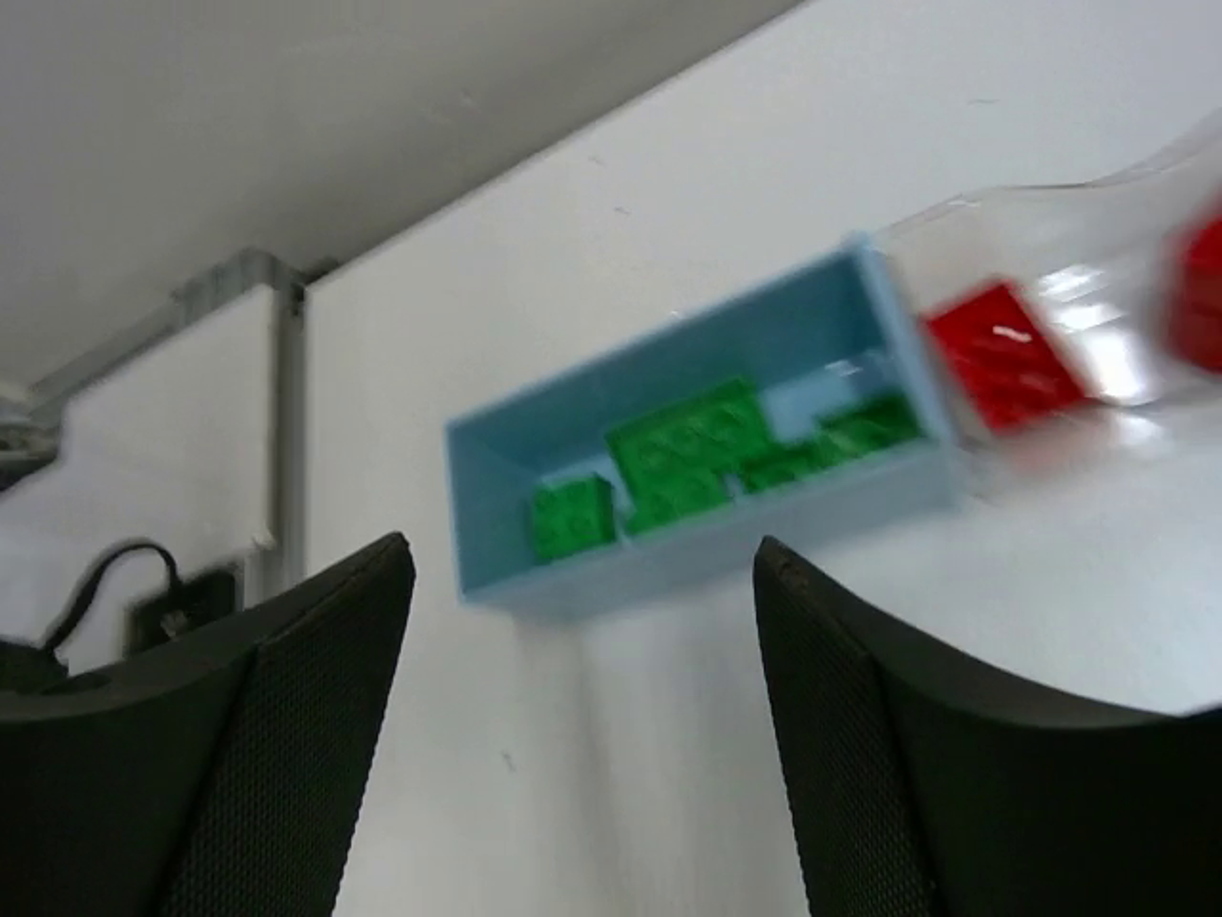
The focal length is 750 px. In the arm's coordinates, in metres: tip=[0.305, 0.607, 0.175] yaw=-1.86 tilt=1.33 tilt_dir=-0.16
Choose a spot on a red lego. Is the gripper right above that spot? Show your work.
Red lego: at (999, 354)
Where the gripper would land: (790, 667)
Offset right in the picture ~ 0.088 m
Offset up in the picture ~ 0.092 m
Picture right, in the arm's axes = (cos(yaw), sin(yaw)) = (cos(-1.86), sin(-1.86)) = (-0.285, -0.958)
Picture up, in the arm's axes = (-sin(yaw), cos(yaw)) = (0.958, -0.285)
Move = offset right * picture right + offset up * picture up = 0.088 * (-0.285, -0.958) + 0.092 * (0.958, -0.285) = (0.063, -0.111) m
Target = tip + move = (0.305, 0.607) + (0.063, -0.111) = (0.368, 0.496) m
Distance to move = sqrt(0.063**2 + (-0.111)**2) = 0.128 m
Lined up (within 0.02 m)? 0.128 >= 0.02, so no
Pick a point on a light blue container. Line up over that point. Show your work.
Light blue container: at (825, 339)
Where the gripper would land: (790, 667)
Offset right in the picture ~ 0.033 m
Offset up in the picture ~ 0.114 m
Picture right, in the arm's axes = (cos(yaw), sin(yaw)) = (cos(-1.86), sin(-1.86)) = (-0.285, -0.958)
Picture up, in the arm's axes = (-sin(yaw), cos(yaw)) = (0.958, -0.285)
Move = offset right * picture right + offset up * picture up = 0.033 * (-0.285, -0.958) + 0.114 * (0.958, -0.285) = (0.100, -0.064) m
Target = tip + move = (0.305, 0.607) + (0.100, -0.064) = (0.405, 0.543) m
Distance to move = sqrt(0.100**2 + (-0.064)**2) = 0.119 m
Lined up already (within 0.02 m)? 0.119 >= 0.02, so no
